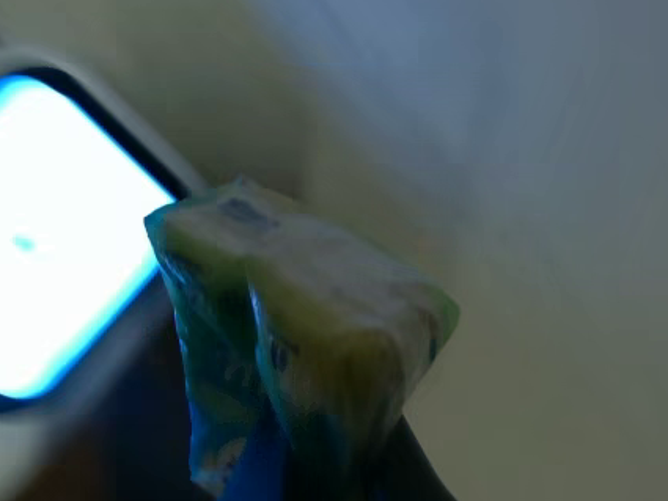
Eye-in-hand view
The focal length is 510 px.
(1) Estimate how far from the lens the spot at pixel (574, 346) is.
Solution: 220 mm from the camera.
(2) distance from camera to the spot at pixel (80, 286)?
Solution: I'd estimate 148 mm.
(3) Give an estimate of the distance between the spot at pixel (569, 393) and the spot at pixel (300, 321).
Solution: Roughly 208 mm.
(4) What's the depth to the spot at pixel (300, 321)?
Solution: 76 mm, roughly.
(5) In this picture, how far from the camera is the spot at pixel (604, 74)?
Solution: It's 147 mm away.
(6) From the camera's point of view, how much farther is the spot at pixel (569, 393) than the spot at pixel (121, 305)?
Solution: By about 87 mm.
